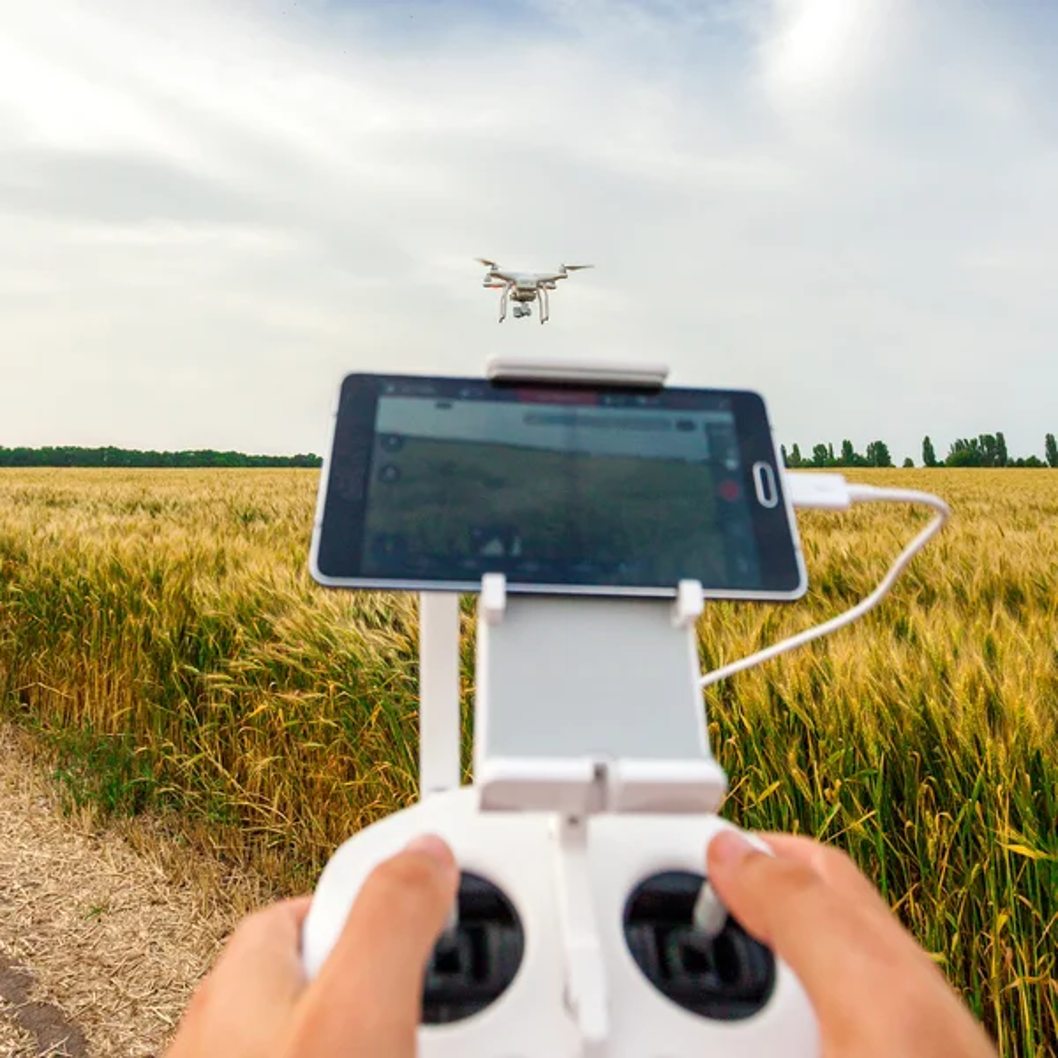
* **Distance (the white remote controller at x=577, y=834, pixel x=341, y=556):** 5.5 in
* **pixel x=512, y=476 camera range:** 20.7 in
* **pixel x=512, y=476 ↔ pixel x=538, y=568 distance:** 1.7 in
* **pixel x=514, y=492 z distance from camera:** 20.5 in
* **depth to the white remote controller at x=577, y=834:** 17.8 in
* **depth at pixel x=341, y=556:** 20.4 in
